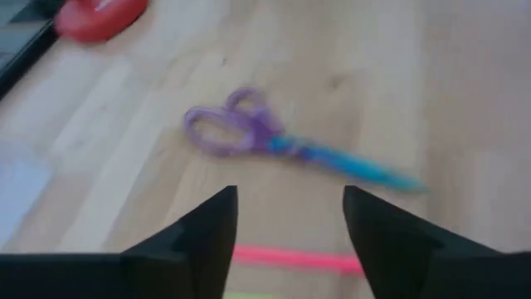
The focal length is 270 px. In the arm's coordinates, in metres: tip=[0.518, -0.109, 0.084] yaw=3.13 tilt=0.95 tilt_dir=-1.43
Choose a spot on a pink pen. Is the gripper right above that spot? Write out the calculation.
Pink pen: pixel (290, 257)
Where the gripper would land: (310, 249)
Gap right in the image ≈ -0.014 m
Gap up in the image ≈ -0.005 m
Image right, in the arm's axes = (cos(yaw), sin(yaw)) = (cos(3.13), sin(3.13)) = (-1.000, 0.012)
Image up, in the arm's axes = (-sin(yaw), cos(yaw)) = (-0.012, -1.000)
Move = gap right × image right + gap up × image up = -0.014 × (-1.000, 0.012) + (-0.005) × (-0.012, -1.000) = (0.014, 0.005) m
New position = tip + move = (0.518, -0.109) + (0.014, 0.005) = (0.532, -0.104) m
Length of the move = √(0.014² + 0.005²) = 0.015 m
Lined up (within 0.02 m)? 0.015 < 0.02, so yes
